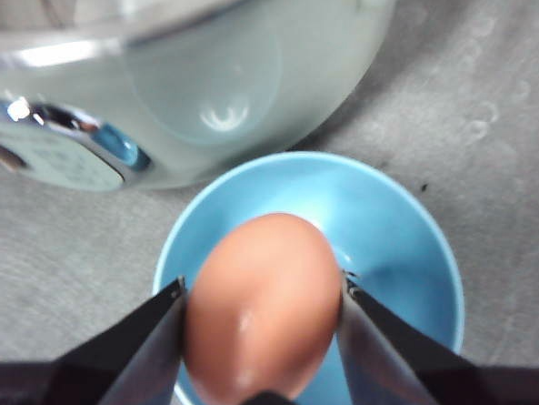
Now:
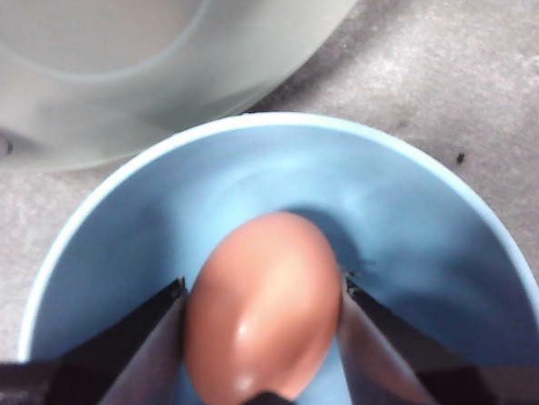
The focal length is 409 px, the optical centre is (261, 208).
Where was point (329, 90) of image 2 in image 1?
[335, 140]
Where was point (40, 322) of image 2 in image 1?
[164, 272]
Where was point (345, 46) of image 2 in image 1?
[346, 112]
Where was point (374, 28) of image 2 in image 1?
[366, 101]
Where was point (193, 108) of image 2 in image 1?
[256, 150]
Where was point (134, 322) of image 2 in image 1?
on the gripper
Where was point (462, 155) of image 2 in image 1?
[425, 185]
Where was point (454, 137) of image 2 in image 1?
[420, 173]
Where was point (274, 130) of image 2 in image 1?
[304, 163]
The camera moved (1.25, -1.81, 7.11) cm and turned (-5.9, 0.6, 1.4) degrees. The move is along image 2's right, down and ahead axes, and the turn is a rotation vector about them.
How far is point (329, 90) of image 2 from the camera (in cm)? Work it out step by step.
In image 1: (335, 140)
Lens distortion: small
Without the rotation = (335, 140) rotated by (5.9, -0.6, -1.4) degrees = (330, 94)
Disparity in y = 94 − 90 = 4 px, too small to triangulate
Depth by eye ≈ 15.7 cm
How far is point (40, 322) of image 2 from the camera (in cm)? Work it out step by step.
In image 1: (164, 272)
Lens distortion: small
Without the rotation = (164, 272) rotated by (5.9, -0.6, -1.4) degrees = (162, 232)
Disparity in x = 162 − 40 = 122 px
Pixels from centre = 162 − 261 = -99 px
Depth = (focal length × move right − pixels from centre × move ahead) / disparity = (409 × 1.25 − (-99) × 7.11) / 122 = (511.25 − (-703.89)) / 122 = 1215.14 / 122 = 10.0 cm
